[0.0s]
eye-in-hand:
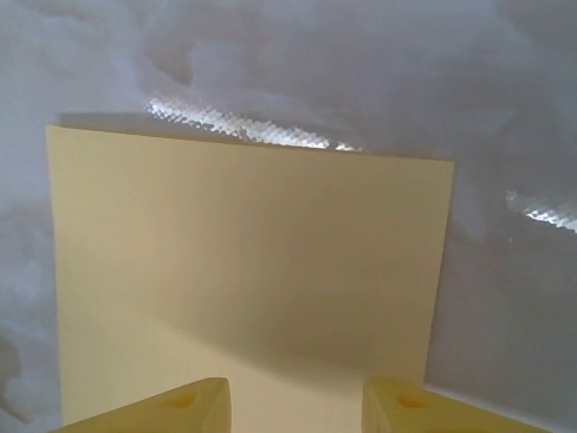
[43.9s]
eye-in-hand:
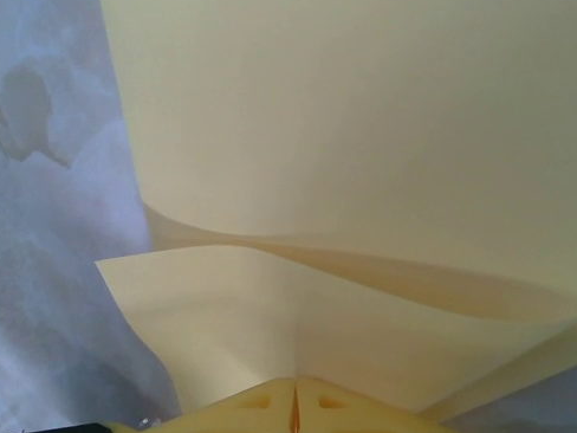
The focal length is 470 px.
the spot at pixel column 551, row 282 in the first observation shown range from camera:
4 inches.
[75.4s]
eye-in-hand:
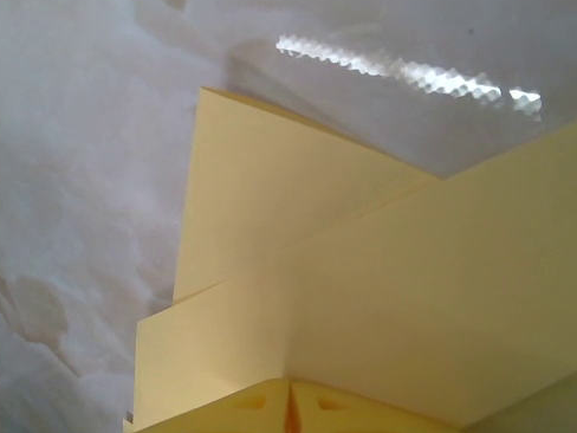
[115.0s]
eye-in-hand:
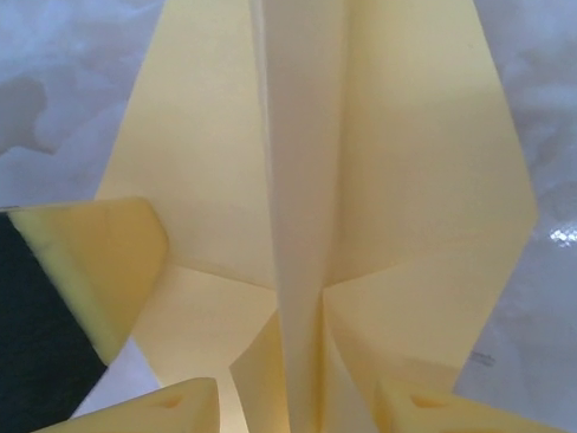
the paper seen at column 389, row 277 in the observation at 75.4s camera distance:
3 inches.
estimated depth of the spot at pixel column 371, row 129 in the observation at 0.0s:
4 inches.
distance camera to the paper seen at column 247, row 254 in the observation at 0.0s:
4 inches.
